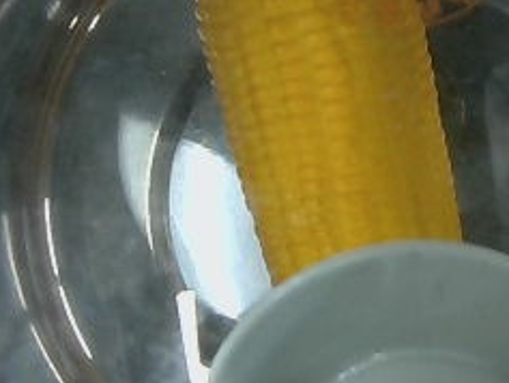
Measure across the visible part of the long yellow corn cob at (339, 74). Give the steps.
True size ≈ 4.9 cm
Endpoints: (221, 102), (428, 54)
Size in the image = √((428 - 221)² + (102 - 54)²) = 212 px
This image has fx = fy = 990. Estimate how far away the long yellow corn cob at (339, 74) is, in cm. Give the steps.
Depth = focal length × true size / size in the image = 990 × 4.9 / 212 = 22.9 cm
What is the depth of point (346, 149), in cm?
22.1
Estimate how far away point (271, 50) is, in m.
0.218
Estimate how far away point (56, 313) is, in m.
0.244
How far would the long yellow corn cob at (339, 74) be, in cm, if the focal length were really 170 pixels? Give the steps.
Depth = focal length × true size / size in the image = 170 × 4.9 / 212 = 3.9 cm
